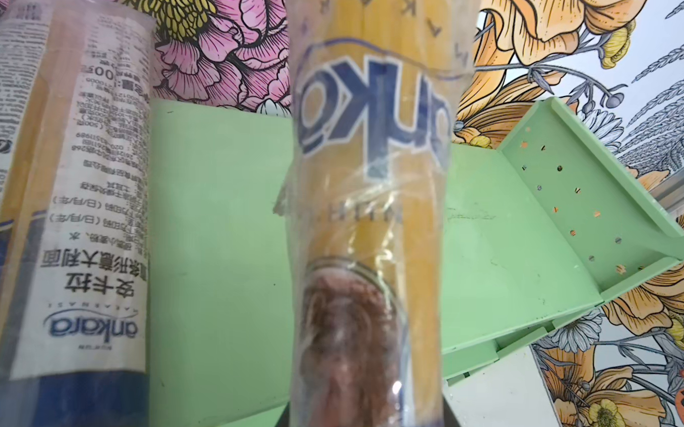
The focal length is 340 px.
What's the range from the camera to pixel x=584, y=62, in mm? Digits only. 359
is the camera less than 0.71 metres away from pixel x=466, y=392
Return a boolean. True
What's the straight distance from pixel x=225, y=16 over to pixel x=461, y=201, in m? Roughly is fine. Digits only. 0.27
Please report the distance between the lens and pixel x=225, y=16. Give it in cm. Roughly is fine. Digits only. 32
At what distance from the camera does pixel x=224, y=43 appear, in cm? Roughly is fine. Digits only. 33
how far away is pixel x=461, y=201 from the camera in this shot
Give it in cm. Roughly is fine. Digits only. 32
